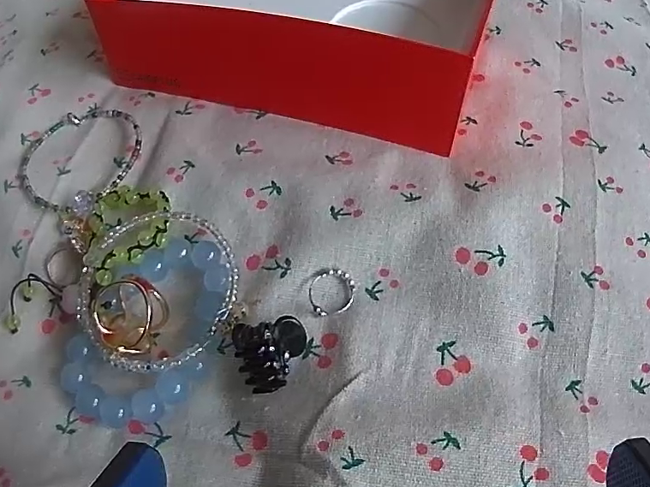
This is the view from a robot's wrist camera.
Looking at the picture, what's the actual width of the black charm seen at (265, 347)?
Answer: ~2.3 cm
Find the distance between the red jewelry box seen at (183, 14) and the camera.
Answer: ~18.5 cm
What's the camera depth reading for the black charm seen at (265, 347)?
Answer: ~16.9 cm
